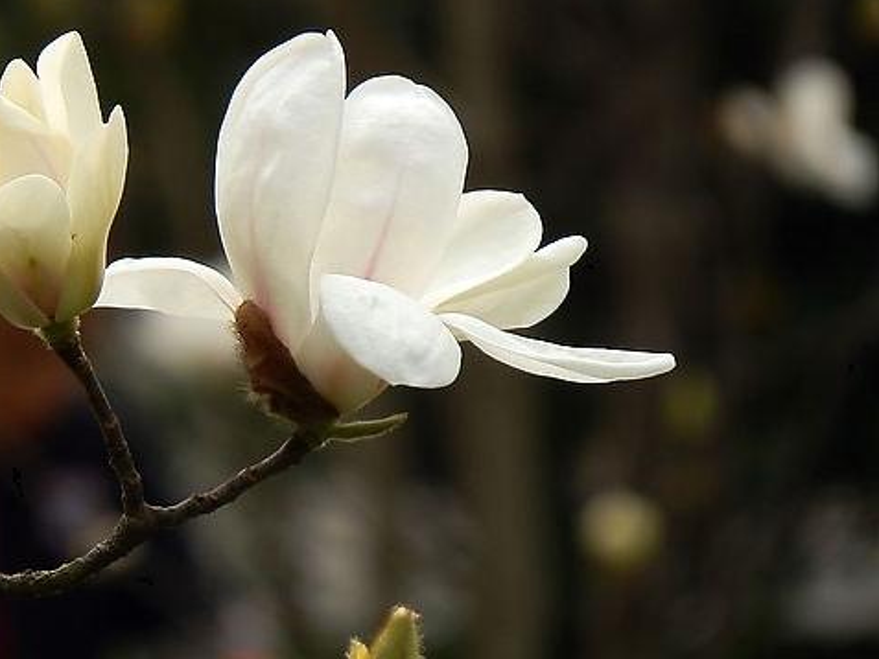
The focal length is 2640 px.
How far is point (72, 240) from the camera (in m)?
0.564
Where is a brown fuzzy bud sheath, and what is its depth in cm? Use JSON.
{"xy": [279, 372], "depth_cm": 58.2}
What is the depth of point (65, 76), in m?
0.559
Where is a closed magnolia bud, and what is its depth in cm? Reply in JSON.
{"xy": [15, 181], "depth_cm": 54.9}
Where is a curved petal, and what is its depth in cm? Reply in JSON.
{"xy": [279, 173], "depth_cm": 55.5}
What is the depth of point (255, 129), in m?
0.558
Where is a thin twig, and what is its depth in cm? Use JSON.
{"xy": [142, 527], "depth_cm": 55.7}
